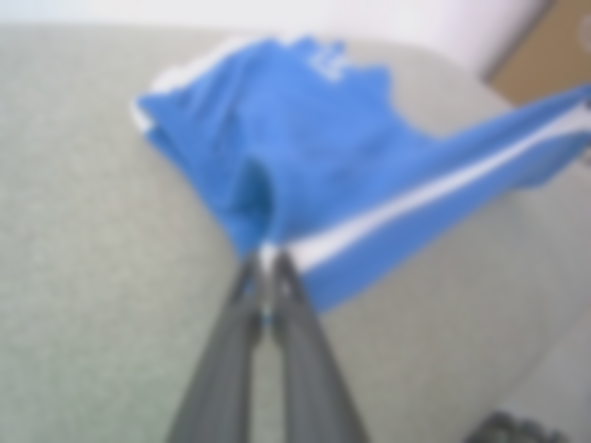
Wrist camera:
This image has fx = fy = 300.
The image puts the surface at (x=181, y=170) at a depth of 0.205 metres.
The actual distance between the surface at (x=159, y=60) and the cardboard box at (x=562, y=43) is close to 1.060 metres.
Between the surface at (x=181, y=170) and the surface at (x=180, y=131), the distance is 0.028 metres.
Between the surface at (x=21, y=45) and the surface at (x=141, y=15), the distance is 0.235 metres.
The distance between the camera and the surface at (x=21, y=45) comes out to 0.249 metres.
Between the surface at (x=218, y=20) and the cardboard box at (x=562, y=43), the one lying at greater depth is the cardboard box at (x=562, y=43).
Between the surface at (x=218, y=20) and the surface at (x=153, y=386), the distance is 0.543 metres.
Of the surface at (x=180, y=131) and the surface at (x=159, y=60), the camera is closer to the surface at (x=180, y=131).
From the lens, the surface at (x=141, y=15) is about 0.432 metres away.
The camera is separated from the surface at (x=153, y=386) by 0.135 metres.
